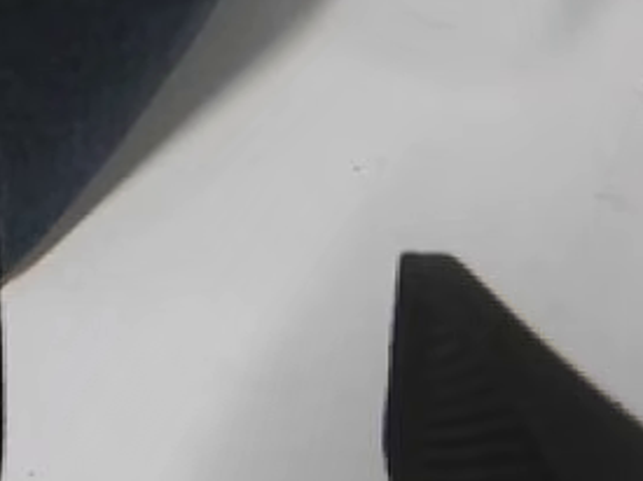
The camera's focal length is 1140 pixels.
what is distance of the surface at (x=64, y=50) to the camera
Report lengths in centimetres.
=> about 23.3 centimetres
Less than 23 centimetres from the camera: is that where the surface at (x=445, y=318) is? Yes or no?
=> yes
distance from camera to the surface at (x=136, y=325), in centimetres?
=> about 27.4 centimetres
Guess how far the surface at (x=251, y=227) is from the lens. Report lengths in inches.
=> about 11.3 inches
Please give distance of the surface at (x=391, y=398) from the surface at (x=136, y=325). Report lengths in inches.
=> about 6.3 inches
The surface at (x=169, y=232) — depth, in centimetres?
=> about 28.6 centimetres
